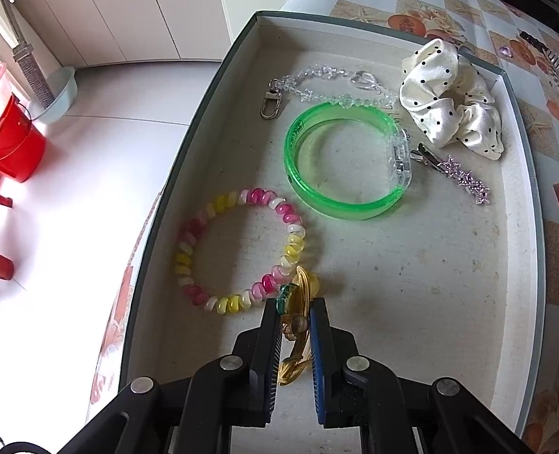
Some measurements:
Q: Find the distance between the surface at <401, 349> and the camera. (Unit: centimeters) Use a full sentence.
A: The distance from the camera to the surface at <401, 349> is 13.6 centimeters.
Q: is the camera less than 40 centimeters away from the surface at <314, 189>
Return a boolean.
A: true
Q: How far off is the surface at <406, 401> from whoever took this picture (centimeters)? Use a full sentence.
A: The surface at <406, 401> has a depth from the camera of 6.2 centimeters.
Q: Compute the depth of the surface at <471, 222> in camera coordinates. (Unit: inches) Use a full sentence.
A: Seen from the camera, the surface at <471, 222> lies at a depth of 6.1 inches.
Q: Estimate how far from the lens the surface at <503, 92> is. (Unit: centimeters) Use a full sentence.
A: The surface at <503, 92> sits 16.2 centimeters from the camera.
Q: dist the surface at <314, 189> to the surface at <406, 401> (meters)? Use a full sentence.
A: In the real scene, the surface at <314, 189> and the surface at <406, 401> are separated by 0.125 meters, point to point.
